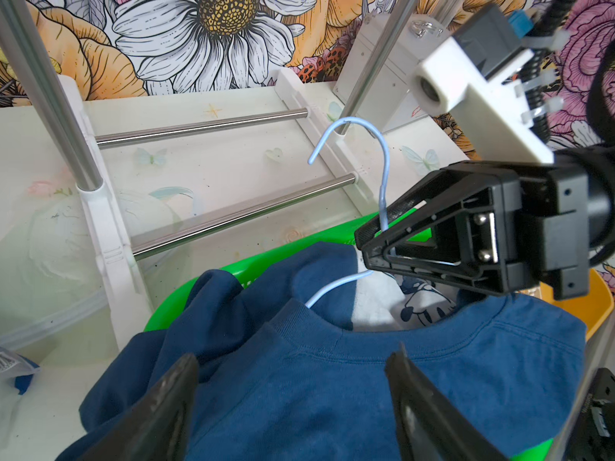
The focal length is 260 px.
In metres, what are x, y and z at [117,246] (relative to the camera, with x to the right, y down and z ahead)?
(-0.197, 0.015, 0.260)

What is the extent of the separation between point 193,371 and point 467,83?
0.184 meters

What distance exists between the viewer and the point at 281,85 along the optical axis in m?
0.531

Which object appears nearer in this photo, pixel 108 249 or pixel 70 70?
pixel 108 249

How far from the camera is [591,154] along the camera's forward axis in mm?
161

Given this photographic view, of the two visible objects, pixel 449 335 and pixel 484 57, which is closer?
pixel 484 57

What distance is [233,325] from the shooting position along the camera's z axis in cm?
19.9

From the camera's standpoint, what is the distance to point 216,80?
49.2cm

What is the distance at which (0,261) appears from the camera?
25.3 centimetres

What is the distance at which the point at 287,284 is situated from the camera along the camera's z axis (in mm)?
217

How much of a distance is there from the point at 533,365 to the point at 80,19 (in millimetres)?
635

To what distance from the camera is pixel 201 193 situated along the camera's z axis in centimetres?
37.3

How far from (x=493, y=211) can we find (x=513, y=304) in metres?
0.160

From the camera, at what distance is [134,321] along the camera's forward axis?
23.5 cm

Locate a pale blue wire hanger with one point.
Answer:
(386, 167)

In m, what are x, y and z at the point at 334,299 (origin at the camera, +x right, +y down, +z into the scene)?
(0.022, 0.054, 0.222)

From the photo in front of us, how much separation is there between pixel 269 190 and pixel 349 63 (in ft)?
1.154

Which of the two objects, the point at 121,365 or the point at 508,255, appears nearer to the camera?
the point at 508,255
